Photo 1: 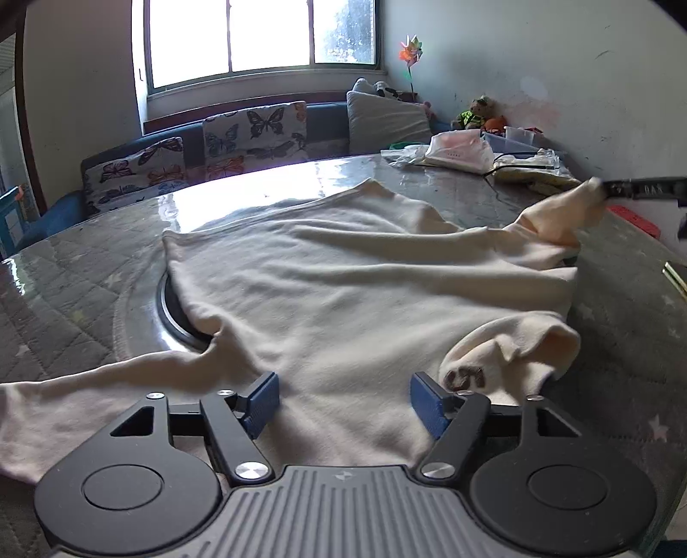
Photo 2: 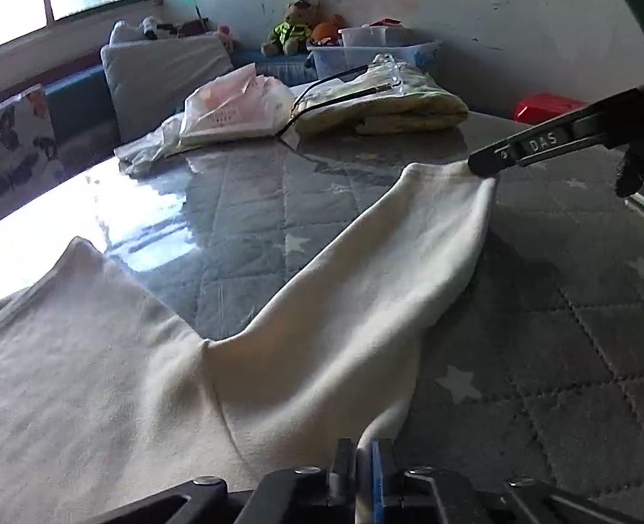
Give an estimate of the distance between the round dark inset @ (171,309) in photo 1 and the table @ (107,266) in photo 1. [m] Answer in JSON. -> {"value_m": 0.150}
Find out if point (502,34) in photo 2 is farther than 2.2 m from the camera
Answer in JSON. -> {"value": false}
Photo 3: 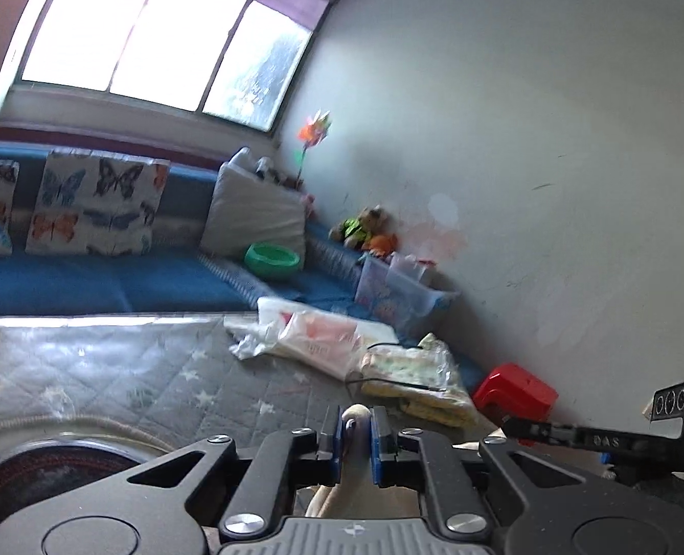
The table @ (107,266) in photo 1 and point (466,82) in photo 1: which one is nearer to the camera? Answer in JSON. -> {"value": "table @ (107,266) in photo 1"}
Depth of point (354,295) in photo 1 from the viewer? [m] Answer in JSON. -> {"value_m": 0.237}
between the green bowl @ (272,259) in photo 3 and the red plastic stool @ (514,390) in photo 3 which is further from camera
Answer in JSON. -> {"value": "green bowl"}
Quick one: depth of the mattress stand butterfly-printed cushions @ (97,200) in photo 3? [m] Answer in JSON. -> {"value_m": 1.350}
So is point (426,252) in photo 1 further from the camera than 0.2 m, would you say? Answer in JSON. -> {"value": true}
